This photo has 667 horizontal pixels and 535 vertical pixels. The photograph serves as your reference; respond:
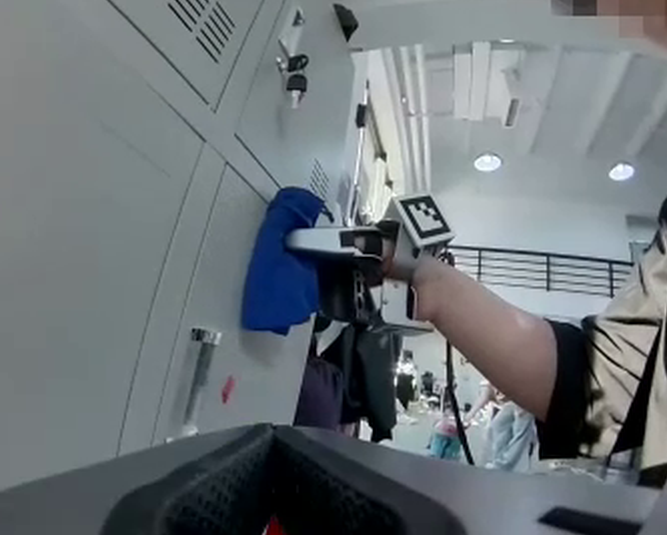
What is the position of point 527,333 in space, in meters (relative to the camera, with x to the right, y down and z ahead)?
(0.235, 0.076, 0.341)

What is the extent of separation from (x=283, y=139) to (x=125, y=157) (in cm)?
22.6

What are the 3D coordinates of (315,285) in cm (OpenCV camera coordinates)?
(-1.9, 2.0, 33.2)

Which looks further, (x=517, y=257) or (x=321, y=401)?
(x=517, y=257)

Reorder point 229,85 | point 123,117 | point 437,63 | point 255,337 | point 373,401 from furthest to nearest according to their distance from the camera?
1. point 437,63
2. point 373,401
3. point 255,337
4. point 229,85
5. point 123,117

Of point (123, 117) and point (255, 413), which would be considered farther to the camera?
point (255, 413)

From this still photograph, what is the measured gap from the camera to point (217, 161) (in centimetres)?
24.1

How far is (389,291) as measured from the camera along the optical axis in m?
0.32

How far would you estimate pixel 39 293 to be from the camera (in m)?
0.11

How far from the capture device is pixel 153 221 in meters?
0.18

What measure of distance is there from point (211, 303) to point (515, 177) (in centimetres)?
572.6

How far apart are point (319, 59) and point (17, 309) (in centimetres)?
52.1

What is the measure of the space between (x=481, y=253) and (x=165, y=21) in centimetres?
520.0

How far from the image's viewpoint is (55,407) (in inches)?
4.46

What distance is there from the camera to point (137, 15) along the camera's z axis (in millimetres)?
144

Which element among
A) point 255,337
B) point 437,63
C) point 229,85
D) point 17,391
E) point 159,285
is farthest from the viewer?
point 437,63

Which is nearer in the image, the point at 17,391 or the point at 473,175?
the point at 17,391

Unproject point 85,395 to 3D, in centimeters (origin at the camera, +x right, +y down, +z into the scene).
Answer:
(-14.5, 7.7, 13.3)

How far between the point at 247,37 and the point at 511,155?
5.74 metres

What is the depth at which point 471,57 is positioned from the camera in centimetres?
376.4

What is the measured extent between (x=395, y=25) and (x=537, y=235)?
4.57 metres

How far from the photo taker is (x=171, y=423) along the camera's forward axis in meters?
0.20

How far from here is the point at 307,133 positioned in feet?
1.37
